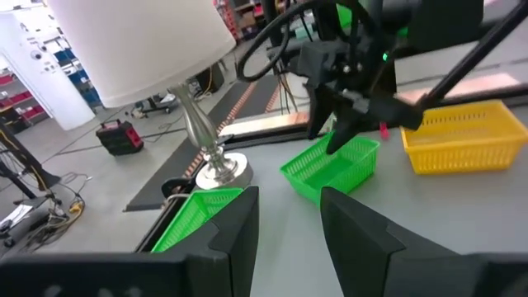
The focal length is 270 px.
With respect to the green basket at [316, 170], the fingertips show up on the left side of the frame.
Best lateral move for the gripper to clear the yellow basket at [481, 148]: left.
